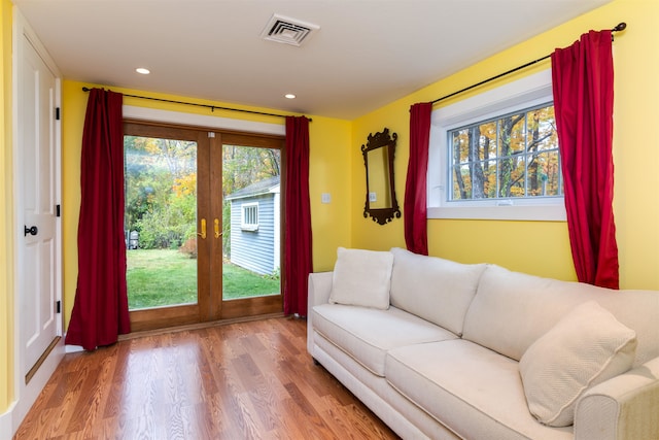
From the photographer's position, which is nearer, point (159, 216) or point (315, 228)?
point (159, 216)

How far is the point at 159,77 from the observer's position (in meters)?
2.90

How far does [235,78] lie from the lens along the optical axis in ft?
9.61

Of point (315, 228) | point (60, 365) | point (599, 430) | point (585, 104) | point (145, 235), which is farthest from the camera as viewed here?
point (315, 228)

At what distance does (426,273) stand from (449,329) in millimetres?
437

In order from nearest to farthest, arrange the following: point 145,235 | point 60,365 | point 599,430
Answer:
1. point 599,430
2. point 60,365
3. point 145,235

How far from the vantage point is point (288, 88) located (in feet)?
10.3

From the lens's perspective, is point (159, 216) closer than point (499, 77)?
No

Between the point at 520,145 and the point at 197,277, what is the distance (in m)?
3.21

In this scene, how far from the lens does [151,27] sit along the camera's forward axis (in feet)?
6.95

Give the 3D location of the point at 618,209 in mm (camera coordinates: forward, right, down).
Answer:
(1842, 1573, -56)

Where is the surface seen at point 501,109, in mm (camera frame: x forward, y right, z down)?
(2539, 1295, -827)

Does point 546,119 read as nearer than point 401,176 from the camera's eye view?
Yes

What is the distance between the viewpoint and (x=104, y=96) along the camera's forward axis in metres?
2.98

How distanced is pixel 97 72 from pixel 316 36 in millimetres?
1911

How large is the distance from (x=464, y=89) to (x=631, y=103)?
1.10 m

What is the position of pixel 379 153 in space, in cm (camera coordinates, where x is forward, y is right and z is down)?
(373, 55, -74)

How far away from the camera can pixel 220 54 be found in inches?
97.6

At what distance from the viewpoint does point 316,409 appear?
2.07 m

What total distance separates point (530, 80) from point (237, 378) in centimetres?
289

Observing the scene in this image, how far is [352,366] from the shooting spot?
82.5 inches

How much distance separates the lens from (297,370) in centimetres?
258

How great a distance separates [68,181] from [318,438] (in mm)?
2930
